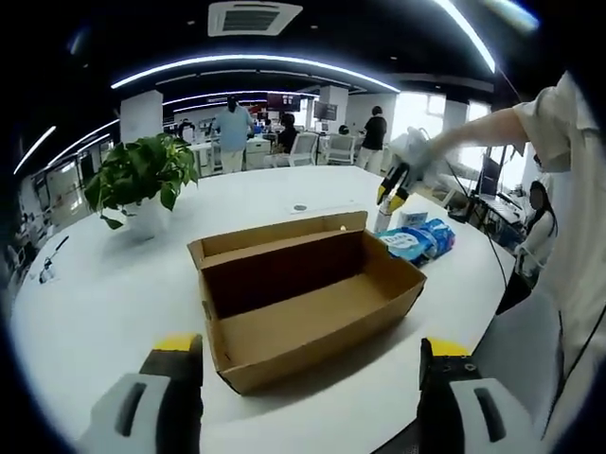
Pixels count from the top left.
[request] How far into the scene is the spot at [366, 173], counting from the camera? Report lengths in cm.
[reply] 115.8cm
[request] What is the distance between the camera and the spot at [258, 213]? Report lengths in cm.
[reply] 59.0cm
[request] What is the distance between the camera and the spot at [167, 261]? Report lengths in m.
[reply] 0.373m
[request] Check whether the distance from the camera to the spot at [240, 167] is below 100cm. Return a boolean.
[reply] false
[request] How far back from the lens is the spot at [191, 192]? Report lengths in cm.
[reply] 73.8cm
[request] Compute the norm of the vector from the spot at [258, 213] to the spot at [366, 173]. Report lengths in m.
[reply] 0.839m
